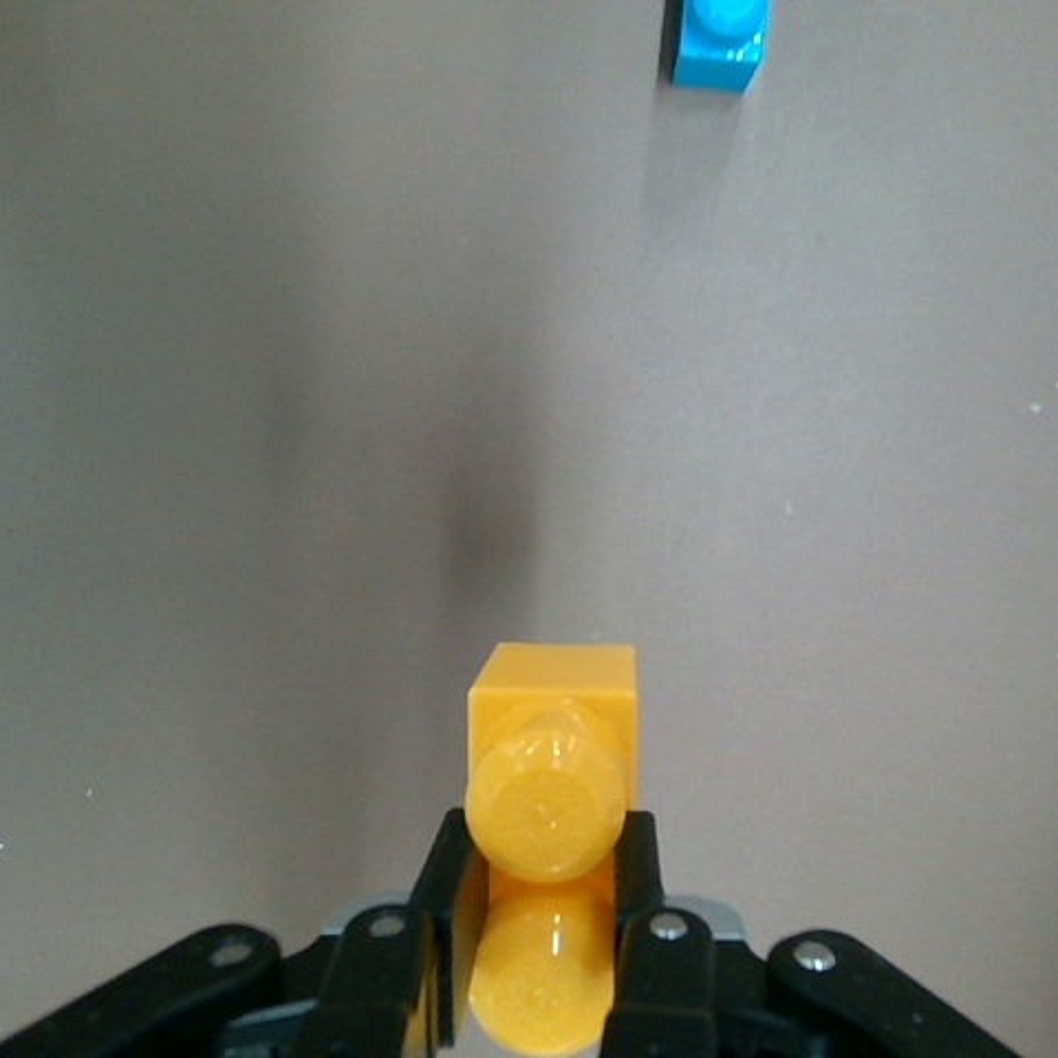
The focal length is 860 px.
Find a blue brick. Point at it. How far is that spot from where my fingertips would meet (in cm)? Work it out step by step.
Where the fingertips would meet: pixel (548, 861), depth ~ 16.4 cm
Blue brick: pixel (719, 38), depth ~ 30.8 cm
Ahead = object depth - fingertip depth = 30.8 - 16.4 = 14.4 cm
Right of the fingertips ~ 5.3 cm
Down from the fingertips ~ -24.4 cm
Straight-line distance = sqrt(ahead**2 + right**2 + down**2) = sqrt(14.4**2 + 5.3**2 + (-24.4)**2) = 28.8 cm
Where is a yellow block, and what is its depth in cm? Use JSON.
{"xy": [554, 741], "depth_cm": 13.8}
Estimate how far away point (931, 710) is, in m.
0.405
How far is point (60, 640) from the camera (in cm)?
40.4
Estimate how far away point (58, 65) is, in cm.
35.2
